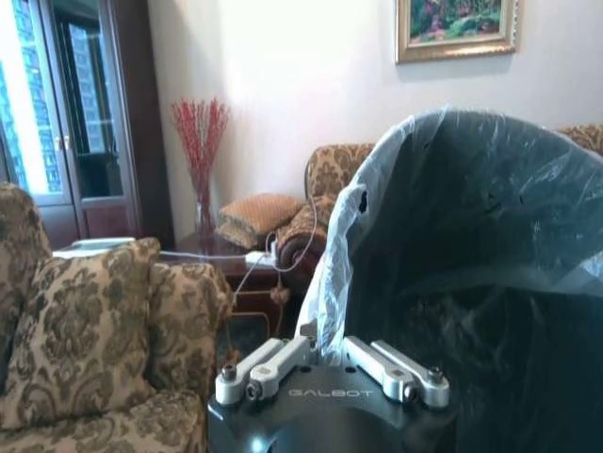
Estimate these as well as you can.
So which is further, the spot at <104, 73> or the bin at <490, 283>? the spot at <104, 73>
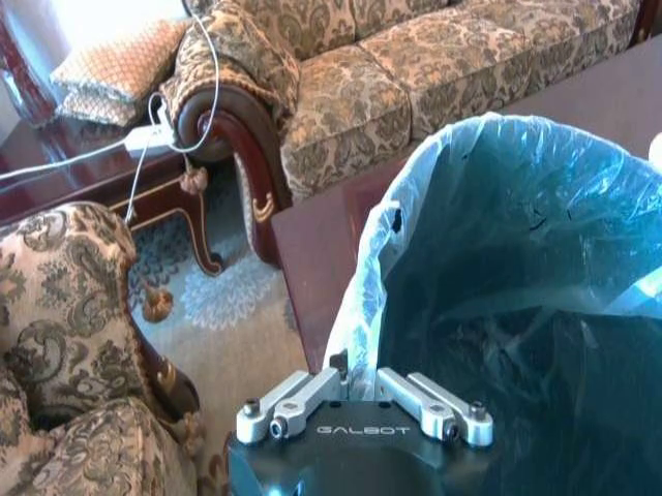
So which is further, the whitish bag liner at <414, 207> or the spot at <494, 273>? the spot at <494, 273>
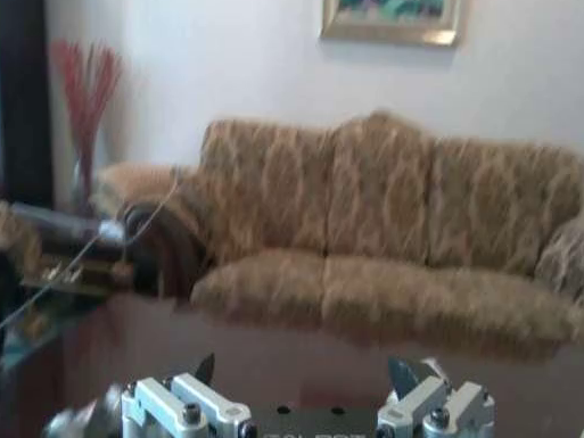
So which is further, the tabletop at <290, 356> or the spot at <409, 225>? the spot at <409, 225>
